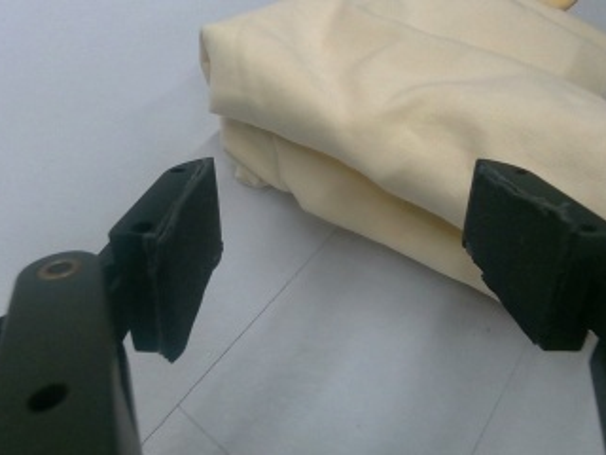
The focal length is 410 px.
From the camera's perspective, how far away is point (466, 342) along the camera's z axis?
0.17 metres

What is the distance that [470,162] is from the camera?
4.66 inches

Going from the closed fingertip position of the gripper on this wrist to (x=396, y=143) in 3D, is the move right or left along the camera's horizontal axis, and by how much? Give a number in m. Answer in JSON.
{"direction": "right", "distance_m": 0.020}

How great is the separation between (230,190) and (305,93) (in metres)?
0.07

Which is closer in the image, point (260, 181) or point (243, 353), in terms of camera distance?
point (243, 353)

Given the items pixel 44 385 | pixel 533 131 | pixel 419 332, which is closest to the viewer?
pixel 44 385

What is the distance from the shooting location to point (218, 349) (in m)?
0.16

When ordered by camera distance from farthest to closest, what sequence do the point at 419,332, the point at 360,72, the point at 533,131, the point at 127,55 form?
the point at 127,55 > the point at 419,332 > the point at 360,72 > the point at 533,131

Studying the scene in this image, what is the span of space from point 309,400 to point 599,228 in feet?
0.37

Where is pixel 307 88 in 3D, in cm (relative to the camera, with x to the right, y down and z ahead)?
(0.2, -4.4, 13.1)

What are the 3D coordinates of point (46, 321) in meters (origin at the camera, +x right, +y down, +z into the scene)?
(-0.039, 0.014, 0.063)

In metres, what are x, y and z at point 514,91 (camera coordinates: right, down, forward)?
(0.063, -0.040, 0.120)

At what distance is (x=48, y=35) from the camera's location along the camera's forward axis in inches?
8.91

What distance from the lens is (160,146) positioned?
198 mm

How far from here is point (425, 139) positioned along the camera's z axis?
0.399ft

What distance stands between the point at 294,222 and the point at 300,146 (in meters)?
0.04

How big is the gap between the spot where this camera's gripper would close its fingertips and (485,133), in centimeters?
5.0

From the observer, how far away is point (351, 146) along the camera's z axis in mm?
127

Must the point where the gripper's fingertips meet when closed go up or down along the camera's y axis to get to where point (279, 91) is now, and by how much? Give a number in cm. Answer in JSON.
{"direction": "up", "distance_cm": 4.0}

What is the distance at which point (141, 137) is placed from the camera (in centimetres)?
19.9

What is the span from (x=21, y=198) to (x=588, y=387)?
0.813 ft

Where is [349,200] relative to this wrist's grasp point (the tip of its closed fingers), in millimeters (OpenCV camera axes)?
(10, -6, 53)

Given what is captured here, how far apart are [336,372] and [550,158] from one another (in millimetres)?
103

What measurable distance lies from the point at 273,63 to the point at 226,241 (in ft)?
0.25

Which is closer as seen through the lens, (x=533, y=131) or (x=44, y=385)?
(x=44, y=385)

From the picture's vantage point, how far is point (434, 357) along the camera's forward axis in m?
0.16

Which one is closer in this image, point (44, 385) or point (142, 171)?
point (44, 385)
